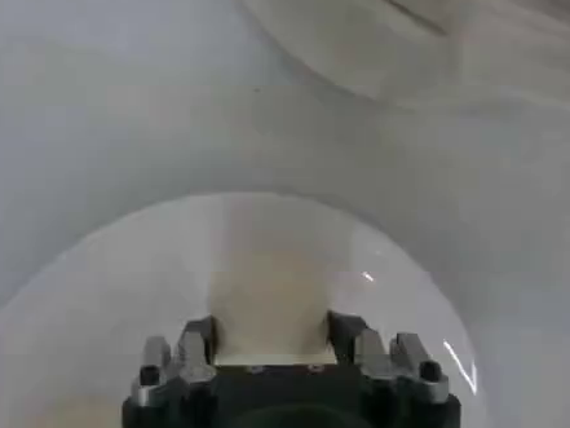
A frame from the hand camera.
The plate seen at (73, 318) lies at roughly 8.2 inches from the camera.
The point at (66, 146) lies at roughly 8.9 inches from the camera.
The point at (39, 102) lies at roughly 8.9 inches from the camera.
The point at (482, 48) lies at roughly 5.8 inches from the camera.
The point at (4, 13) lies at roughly 8.8 inches from the camera.
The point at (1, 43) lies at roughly 8.7 inches from the camera.
